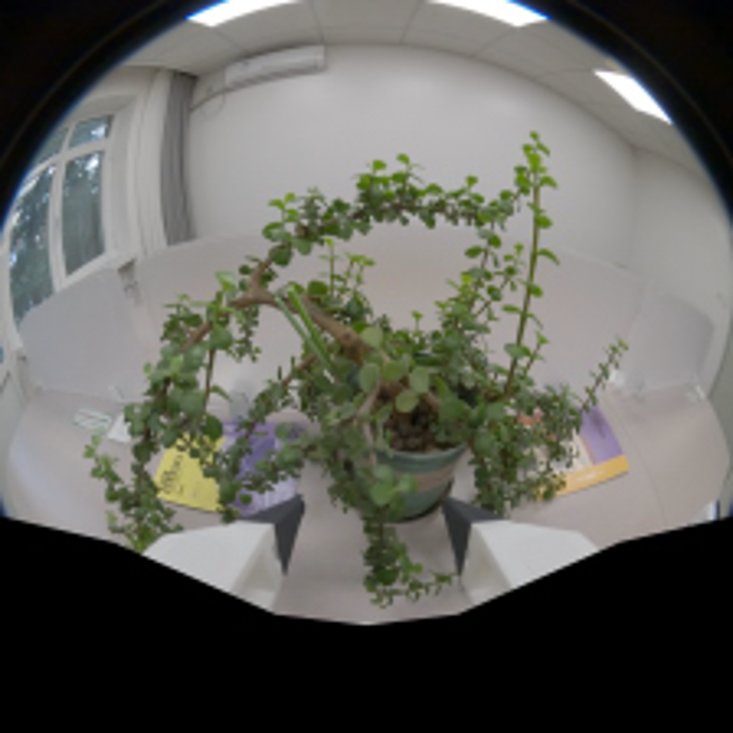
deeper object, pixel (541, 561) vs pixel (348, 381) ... pixel (348, 381)
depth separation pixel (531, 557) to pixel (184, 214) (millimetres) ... 1428
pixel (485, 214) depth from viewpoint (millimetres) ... 226
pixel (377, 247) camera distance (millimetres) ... 319
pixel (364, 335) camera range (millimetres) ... 211
